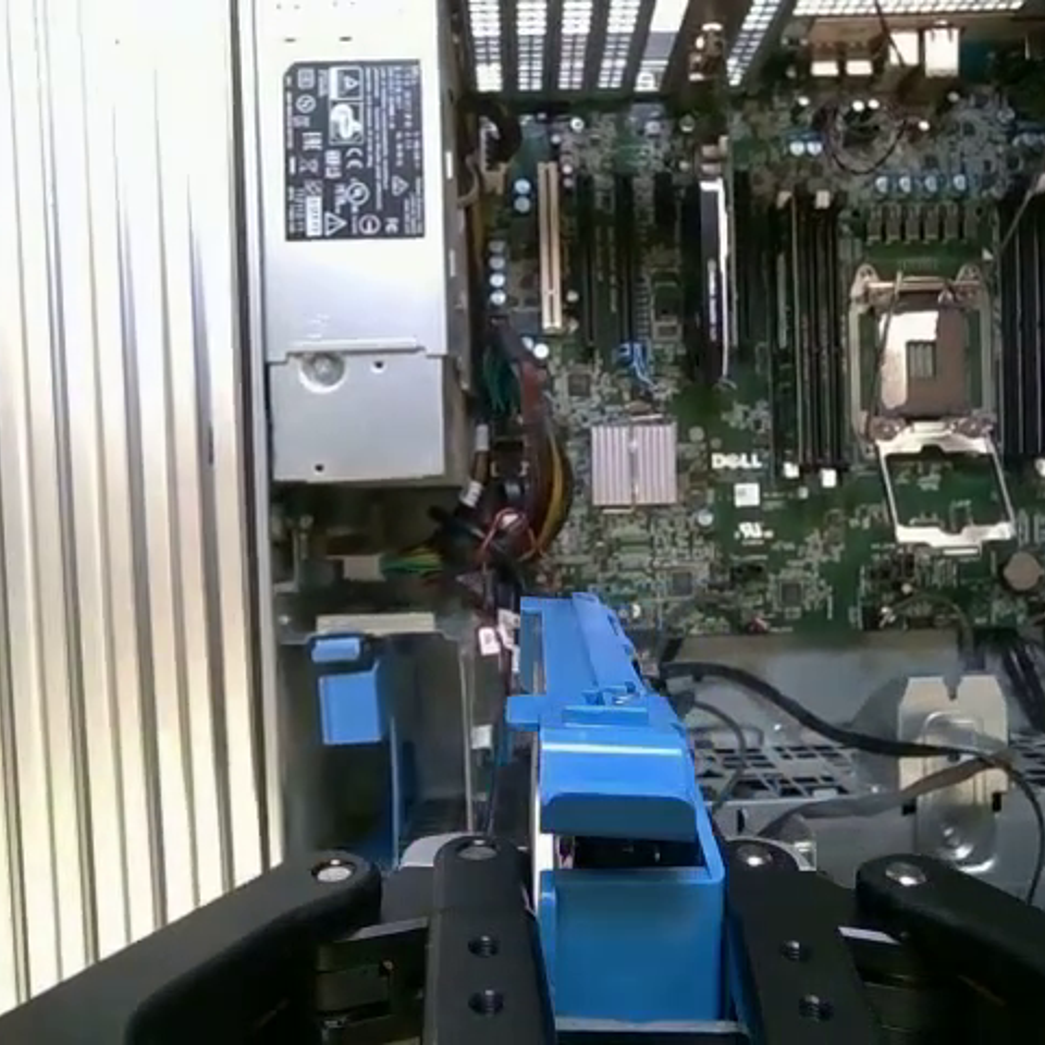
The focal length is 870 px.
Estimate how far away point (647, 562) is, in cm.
46.5
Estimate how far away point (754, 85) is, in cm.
45.2
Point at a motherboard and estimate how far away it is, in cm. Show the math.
Pixel: (808, 332)
Opposite edges: (783, 89), (796, 633)
Size in the image = sqrt((796 - 783)^2 + (633 - 89)^2) = 544 px
Physical size ≈ 29.1 cm
Depth = focal length * physical size / size in the image = 870 * 29.1 / 544 = 46.5 cm
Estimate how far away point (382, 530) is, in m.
0.388
